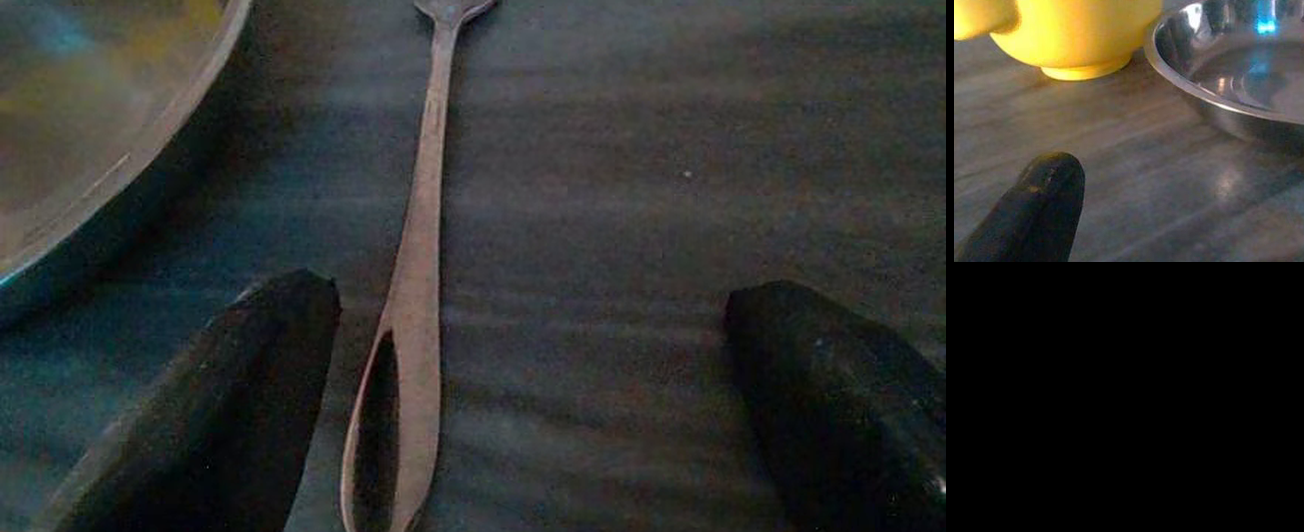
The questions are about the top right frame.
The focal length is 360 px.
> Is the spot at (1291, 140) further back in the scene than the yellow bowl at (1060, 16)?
No
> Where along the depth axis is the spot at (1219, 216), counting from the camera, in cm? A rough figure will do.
12 centimeters from the camera.
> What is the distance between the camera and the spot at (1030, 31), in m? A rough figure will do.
Its depth is about 0.18 meters.
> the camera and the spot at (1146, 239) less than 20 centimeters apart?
Yes
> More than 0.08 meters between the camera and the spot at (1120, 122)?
Yes
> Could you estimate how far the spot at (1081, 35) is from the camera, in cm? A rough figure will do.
It's about 18 centimeters away.
